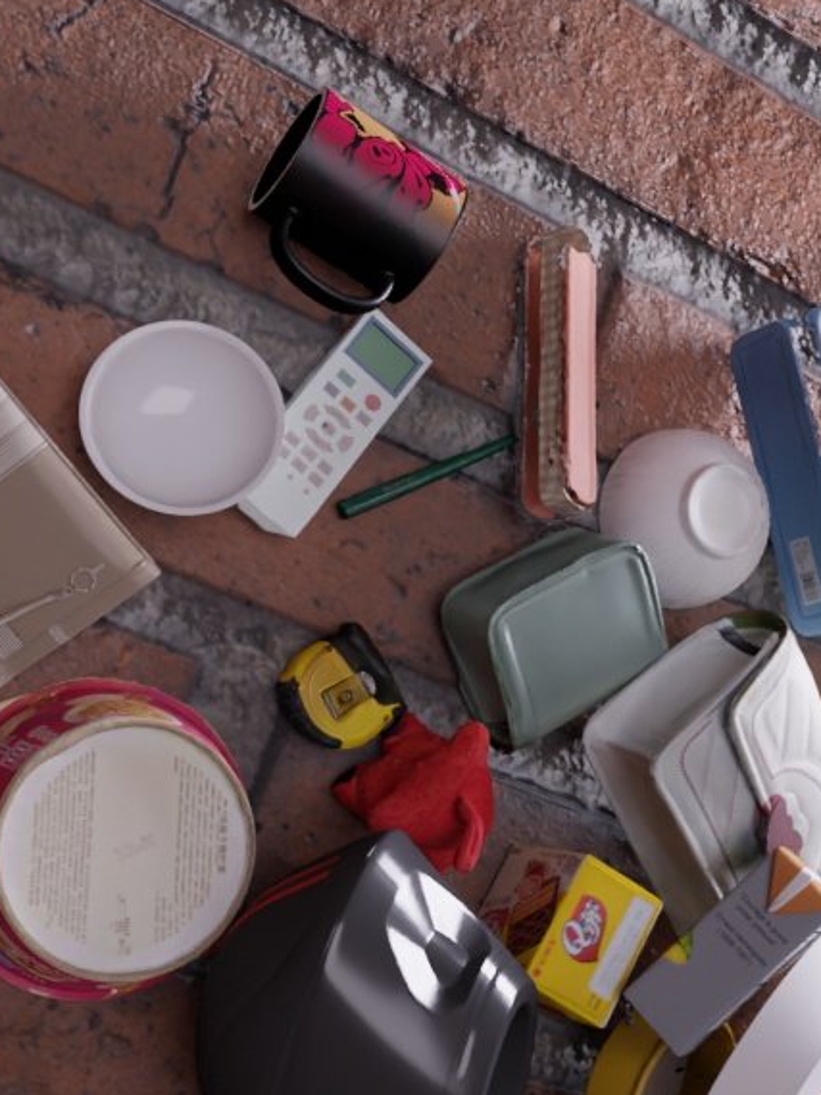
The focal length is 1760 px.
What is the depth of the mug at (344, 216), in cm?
100.6
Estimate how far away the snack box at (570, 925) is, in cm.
104.9
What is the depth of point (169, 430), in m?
0.96
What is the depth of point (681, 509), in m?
1.10
